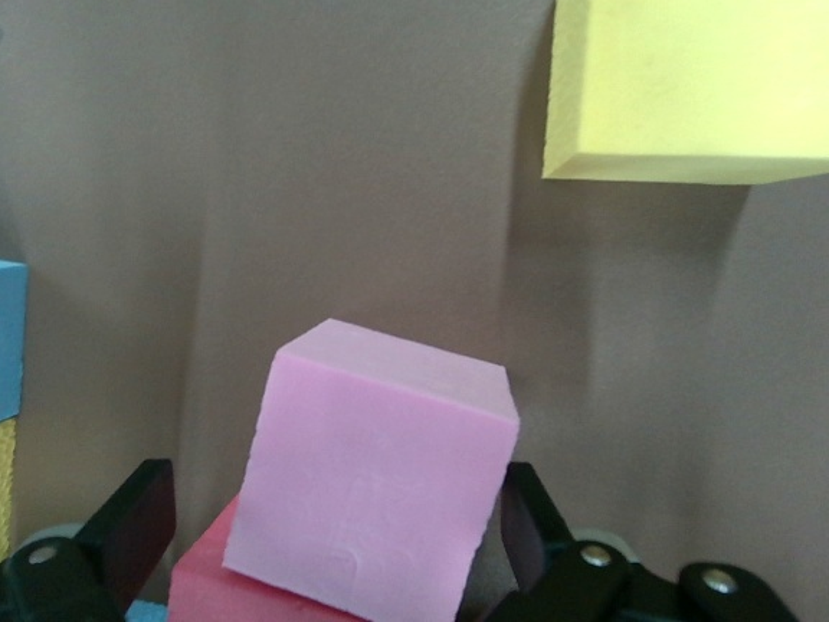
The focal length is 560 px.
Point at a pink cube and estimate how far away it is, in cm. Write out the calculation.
Location: (370, 484)
Endpoints: (252, 441), (491, 510)
Apparent size = √((491 - 252)² + (510 - 441)²) = 249 px
Physical size ≈ 5.9 cm
Depth = focal length × physical size / apparent size = 560 × 5.9 / 249 = 13.3 cm
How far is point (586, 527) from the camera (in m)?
0.18
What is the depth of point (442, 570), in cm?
13.1
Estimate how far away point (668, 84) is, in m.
0.11
